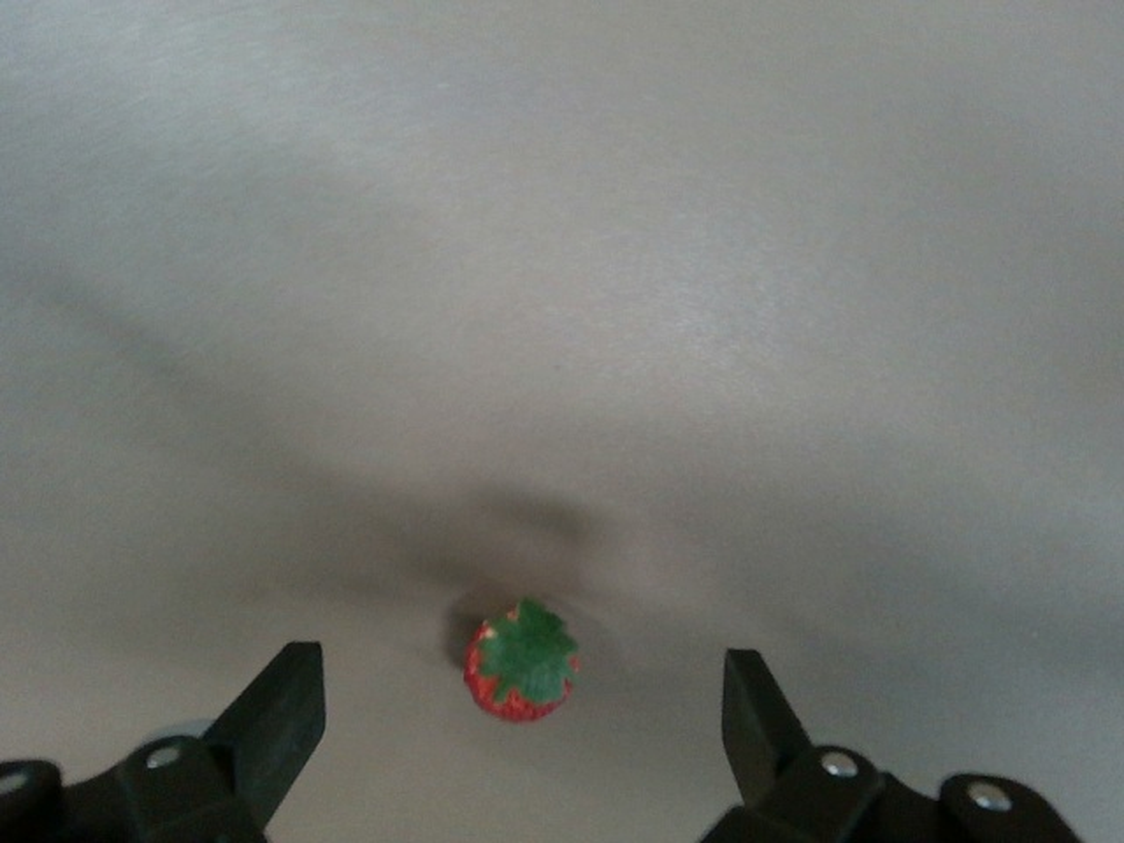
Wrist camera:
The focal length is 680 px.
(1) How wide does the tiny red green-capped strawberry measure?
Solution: Around 30 mm.
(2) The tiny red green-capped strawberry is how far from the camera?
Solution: Around 179 mm.
